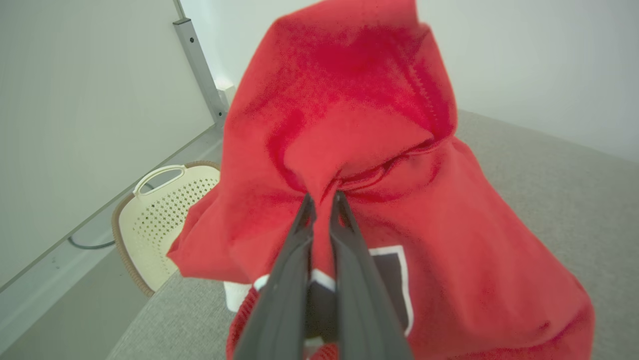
Locate a pale perforated basket with one point. Answer: [155, 210]
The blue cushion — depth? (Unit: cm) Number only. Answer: not in view
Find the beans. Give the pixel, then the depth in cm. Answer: no beans visible
